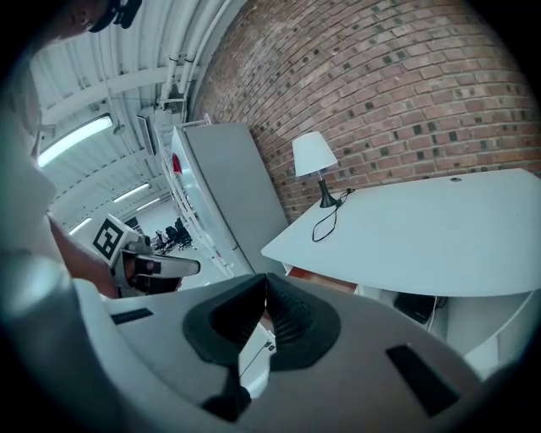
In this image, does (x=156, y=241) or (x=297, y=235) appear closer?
(x=297, y=235)

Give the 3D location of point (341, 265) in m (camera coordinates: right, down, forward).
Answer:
(0.169, 0.126, 0.264)

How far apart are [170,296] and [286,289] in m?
0.07

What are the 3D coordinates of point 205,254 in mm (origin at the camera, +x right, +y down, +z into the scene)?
(-1185, 787, 2203)

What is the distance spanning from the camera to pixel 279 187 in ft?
3.62

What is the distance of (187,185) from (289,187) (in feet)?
2.64

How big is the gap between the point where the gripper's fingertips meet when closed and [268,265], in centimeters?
91.9

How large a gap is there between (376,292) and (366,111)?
83.6 cm

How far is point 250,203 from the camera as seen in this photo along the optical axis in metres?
0.90

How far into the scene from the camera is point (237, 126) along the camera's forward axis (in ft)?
2.88

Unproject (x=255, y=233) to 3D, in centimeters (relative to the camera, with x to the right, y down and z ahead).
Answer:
(-9.5, 15.4, 90.8)

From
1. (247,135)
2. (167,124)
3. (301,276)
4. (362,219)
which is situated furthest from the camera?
(167,124)

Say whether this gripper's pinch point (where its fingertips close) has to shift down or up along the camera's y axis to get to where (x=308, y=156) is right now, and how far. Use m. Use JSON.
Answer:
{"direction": "up", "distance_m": 0.301}

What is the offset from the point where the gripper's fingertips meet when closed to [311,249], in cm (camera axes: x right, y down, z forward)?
(13.8, 6.2, 26.6)

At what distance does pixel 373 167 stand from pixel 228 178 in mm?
859

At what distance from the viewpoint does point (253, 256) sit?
0.88 meters

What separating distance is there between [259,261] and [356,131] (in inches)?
40.01

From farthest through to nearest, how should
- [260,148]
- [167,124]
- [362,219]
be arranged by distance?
[167,124] > [260,148] > [362,219]

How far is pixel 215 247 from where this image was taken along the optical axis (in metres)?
1.15

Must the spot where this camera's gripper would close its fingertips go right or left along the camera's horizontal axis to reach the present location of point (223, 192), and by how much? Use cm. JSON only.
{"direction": "left", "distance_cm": 28.0}

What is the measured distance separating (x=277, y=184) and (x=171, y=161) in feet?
3.52

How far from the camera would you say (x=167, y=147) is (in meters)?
1.10

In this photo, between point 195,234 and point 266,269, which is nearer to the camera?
point 266,269

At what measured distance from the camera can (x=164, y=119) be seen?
4.562ft

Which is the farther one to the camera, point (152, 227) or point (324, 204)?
point (152, 227)

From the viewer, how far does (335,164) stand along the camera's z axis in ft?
2.27

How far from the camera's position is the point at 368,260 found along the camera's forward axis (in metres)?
0.24
